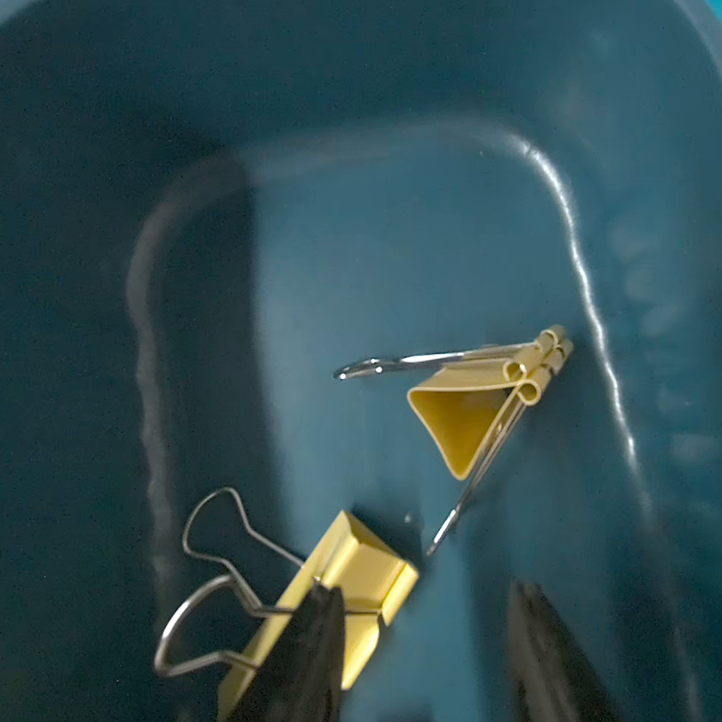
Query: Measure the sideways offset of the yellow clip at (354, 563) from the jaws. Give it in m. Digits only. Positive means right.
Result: -0.019
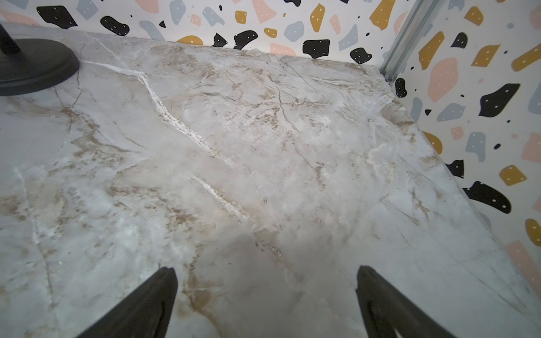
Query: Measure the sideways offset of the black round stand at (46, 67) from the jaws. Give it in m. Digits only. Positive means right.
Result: -0.282
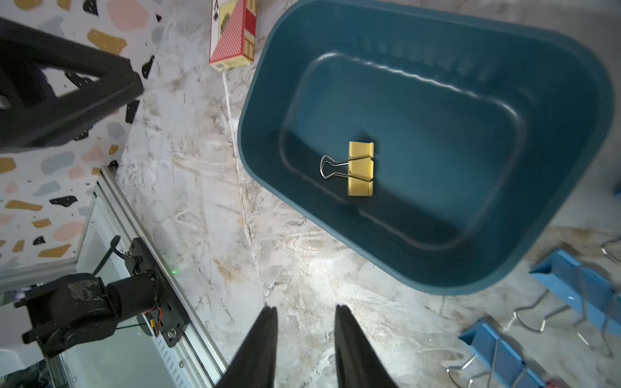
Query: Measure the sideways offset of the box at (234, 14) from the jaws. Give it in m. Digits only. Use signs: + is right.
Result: -0.099
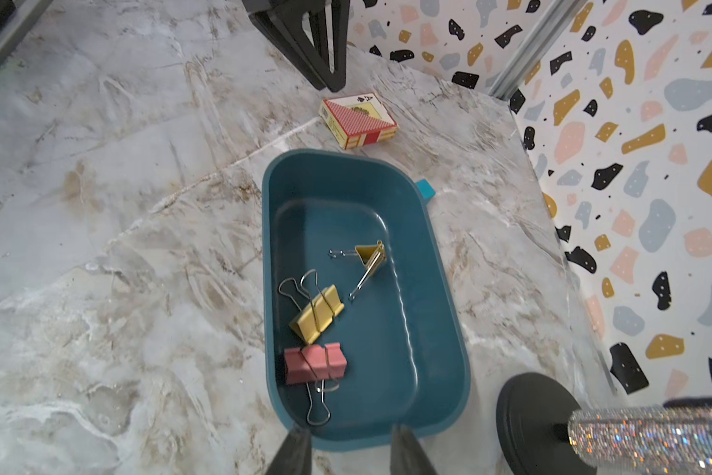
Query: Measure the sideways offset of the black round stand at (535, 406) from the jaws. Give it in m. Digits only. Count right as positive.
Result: 0.186
